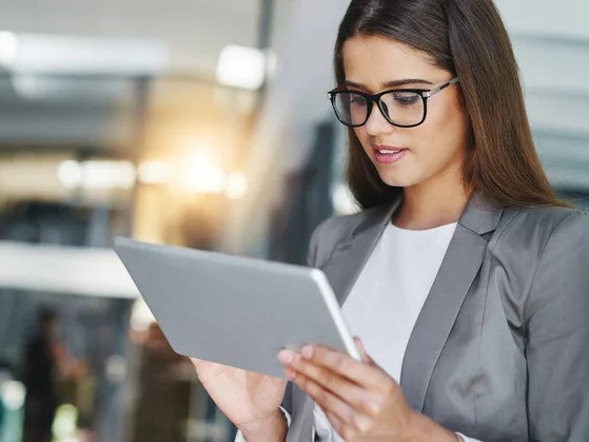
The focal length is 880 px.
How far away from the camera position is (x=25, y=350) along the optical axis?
226 inches

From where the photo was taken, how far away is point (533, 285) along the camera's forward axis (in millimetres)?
1480

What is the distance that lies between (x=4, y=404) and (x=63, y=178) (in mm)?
1568

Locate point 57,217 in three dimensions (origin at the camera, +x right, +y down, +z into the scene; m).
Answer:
(-1.57, -0.02, 5.81)

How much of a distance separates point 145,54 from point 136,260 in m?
4.65

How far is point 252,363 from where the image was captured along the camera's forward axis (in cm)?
144

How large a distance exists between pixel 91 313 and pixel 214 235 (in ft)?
3.12

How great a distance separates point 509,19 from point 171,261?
9.16 ft

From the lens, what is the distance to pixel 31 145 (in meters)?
5.81

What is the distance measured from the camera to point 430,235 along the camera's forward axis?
5.78 ft

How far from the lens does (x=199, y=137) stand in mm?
5946

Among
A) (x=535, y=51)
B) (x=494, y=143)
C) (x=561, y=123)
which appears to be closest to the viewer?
(x=494, y=143)

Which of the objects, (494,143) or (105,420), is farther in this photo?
(105,420)

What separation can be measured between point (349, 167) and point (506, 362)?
71 cm

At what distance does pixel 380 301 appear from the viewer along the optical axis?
5.70 ft

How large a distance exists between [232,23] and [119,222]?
58.7 inches

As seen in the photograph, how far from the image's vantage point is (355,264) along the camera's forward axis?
1.84 meters

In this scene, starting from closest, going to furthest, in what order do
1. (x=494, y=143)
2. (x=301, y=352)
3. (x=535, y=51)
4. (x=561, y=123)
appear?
(x=301, y=352), (x=494, y=143), (x=535, y=51), (x=561, y=123)

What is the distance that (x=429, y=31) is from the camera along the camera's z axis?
5.35ft

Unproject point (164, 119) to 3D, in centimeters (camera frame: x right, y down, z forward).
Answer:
(-88, -69, 596)

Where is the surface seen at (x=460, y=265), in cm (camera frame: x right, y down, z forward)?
(30, 8, 160)

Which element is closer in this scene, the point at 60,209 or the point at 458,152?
the point at 458,152

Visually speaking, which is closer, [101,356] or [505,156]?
[505,156]
